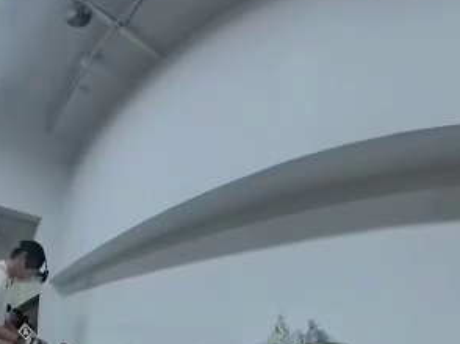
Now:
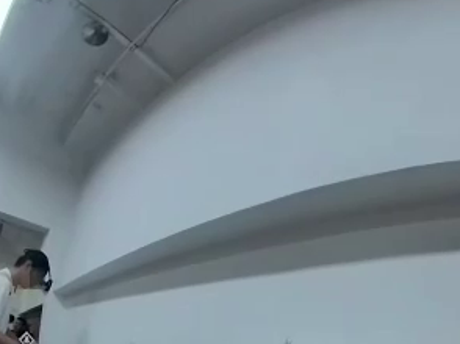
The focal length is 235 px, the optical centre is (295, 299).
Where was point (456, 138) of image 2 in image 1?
[453, 103]
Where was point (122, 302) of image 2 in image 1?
[117, 285]
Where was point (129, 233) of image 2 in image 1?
[119, 214]
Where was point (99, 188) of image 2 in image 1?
[89, 172]
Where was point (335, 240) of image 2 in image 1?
[329, 211]
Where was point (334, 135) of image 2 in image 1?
[325, 102]
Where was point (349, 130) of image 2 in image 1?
[341, 97]
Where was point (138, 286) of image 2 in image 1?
[132, 268]
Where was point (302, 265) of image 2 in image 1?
[295, 238]
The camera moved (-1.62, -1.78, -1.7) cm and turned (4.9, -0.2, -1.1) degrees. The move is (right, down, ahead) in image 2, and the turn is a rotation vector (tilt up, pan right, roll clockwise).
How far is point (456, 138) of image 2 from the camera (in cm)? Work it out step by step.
Same point in image 1: (453, 103)
Lens distortion: too large to triangulate
Depth ≈ 42.6 cm
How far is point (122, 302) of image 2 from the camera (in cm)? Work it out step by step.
Same point in image 1: (117, 285)
Lens distortion: too large to triangulate
Depth ≈ 120.5 cm
